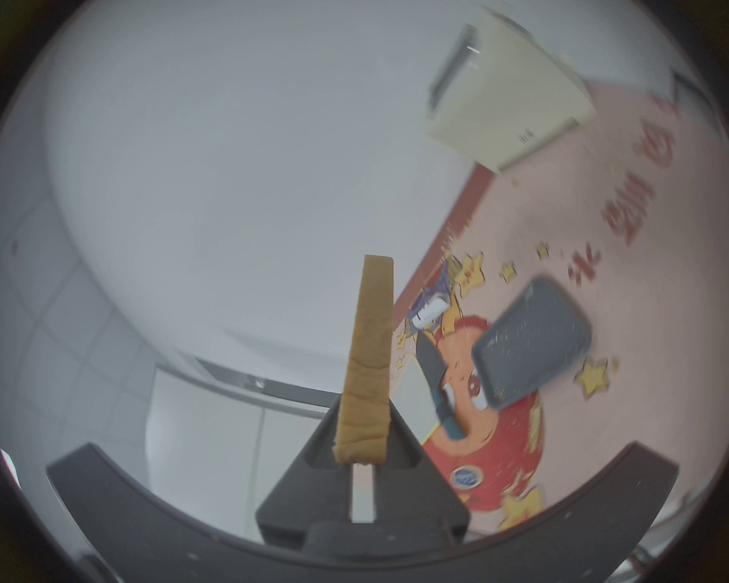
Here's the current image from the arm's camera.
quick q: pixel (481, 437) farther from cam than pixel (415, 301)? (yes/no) no
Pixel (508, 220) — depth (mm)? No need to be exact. Maybe 259 mm.
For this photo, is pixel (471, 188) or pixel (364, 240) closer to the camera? Pixel (471, 188) is closest.
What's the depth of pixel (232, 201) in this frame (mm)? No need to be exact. I'd estimate 447 mm.
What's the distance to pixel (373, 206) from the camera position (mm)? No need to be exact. Somewhere near 456 mm.
